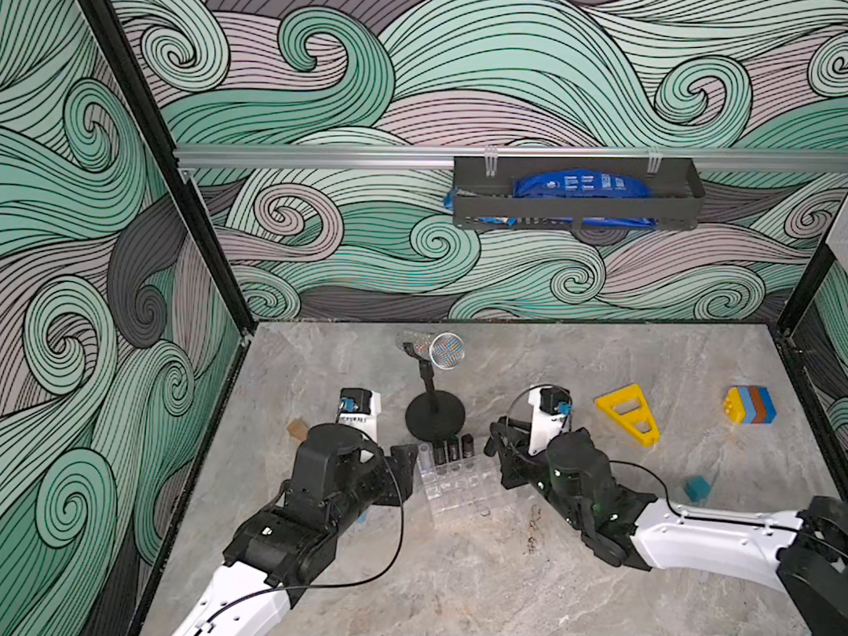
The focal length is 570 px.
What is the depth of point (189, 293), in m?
1.059
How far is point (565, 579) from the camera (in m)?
0.881
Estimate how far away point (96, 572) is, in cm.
80.7
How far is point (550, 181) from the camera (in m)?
0.953
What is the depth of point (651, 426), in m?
1.053
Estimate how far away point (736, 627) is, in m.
0.835
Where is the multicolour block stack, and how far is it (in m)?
(740, 403), 1.065 m
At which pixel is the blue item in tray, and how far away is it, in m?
(567, 184), 0.945 m
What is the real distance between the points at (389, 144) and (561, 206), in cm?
31.5
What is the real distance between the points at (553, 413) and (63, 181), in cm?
70.8
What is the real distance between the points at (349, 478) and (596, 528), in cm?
28.5
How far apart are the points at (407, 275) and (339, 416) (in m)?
0.606
